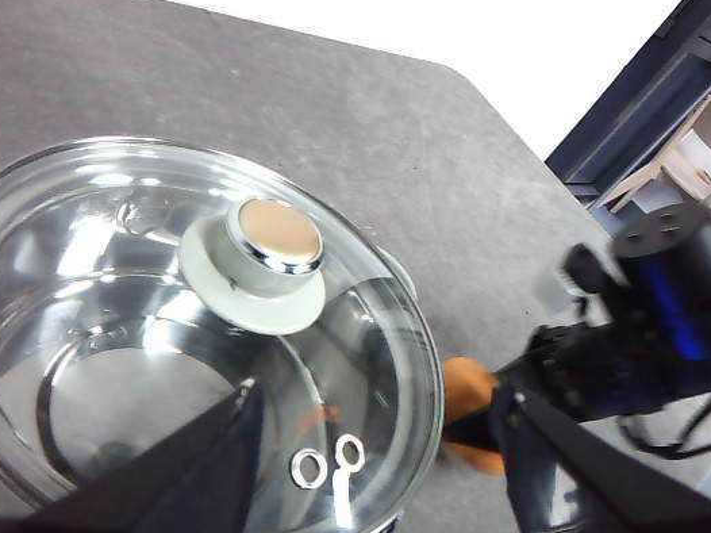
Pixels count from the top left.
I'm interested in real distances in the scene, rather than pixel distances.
Give me the direct distance from the spot at pixel <679, 332> to the spot at pixel <11, 94>.
about 52.0 centimeters
What's the distance to the spot at pixel <411, 179> from the camera position?
about 76.1 centimeters
What's the distance to the spot at pixel <11, 94> from the camera position?
about 51.0 centimeters
